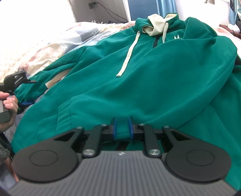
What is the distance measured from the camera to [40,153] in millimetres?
46

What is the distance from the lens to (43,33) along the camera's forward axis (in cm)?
78.3

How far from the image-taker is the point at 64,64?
386 mm

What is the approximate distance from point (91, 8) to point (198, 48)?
1618mm

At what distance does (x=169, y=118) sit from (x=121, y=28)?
2.632 ft

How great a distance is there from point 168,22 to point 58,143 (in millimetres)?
495

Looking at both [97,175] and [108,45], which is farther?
[108,45]

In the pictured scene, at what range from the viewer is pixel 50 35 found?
0.85 meters

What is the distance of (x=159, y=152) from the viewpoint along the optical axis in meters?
0.06

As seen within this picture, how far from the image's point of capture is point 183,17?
149.0cm

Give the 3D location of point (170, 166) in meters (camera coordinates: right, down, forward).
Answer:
(0.024, 0.035, 0.045)

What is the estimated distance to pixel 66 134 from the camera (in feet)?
0.25

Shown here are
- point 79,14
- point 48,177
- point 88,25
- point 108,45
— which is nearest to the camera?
point 48,177

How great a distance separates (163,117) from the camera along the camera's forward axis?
0.437 feet

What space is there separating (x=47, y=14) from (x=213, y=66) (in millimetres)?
1382

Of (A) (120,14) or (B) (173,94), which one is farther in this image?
(A) (120,14)

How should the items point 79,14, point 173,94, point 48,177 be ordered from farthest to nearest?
1. point 79,14
2. point 173,94
3. point 48,177

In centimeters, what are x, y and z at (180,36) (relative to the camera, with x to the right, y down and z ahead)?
(20.6, -21.0, 31.7)

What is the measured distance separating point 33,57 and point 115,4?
119.2cm

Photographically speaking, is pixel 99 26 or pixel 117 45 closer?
pixel 117 45

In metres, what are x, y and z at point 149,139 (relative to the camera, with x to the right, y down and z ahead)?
(0.019, 0.030, 0.071)

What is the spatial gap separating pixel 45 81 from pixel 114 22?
137.2 centimetres

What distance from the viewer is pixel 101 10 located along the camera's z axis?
123.0cm
